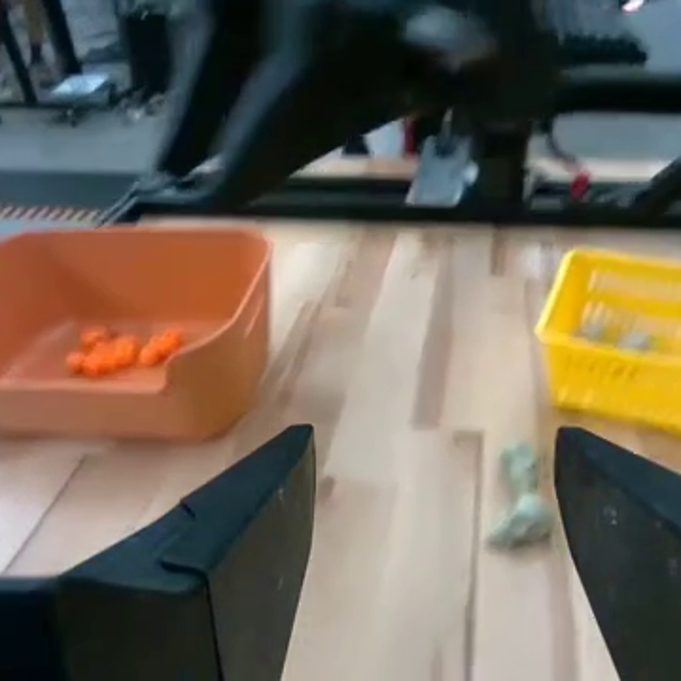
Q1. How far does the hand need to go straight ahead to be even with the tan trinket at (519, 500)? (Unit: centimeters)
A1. 16.4 centimeters

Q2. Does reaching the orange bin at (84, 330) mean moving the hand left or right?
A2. left

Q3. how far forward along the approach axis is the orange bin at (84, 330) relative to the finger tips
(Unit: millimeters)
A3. 336 millimeters

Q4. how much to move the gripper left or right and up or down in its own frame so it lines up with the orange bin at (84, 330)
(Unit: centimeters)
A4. left by 23.4 centimeters / down by 8.9 centimeters

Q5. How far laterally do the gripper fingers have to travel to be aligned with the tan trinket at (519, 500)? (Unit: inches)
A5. right by 2.3 inches

